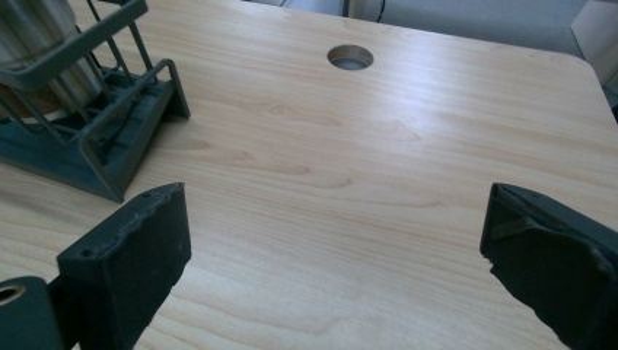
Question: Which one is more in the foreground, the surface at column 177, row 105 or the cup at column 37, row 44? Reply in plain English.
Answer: Should be the cup at column 37, row 44.

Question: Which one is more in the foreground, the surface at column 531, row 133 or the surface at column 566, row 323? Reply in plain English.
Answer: Should be the surface at column 566, row 323.

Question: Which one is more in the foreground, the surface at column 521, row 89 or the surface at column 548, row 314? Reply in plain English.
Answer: Should be the surface at column 548, row 314.

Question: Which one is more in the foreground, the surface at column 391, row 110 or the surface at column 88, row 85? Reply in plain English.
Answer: Should be the surface at column 88, row 85.

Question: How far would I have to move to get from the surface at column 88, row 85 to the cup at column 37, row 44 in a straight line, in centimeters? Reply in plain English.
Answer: Roughly 3.6 centimeters.

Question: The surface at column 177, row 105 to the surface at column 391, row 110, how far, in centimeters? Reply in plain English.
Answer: ~18.7 centimeters

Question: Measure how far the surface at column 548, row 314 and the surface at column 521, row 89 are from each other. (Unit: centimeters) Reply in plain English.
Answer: Somewhere around 31.4 centimeters.

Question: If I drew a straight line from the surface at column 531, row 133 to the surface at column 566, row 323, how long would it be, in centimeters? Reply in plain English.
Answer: Just about 26.4 centimeters.

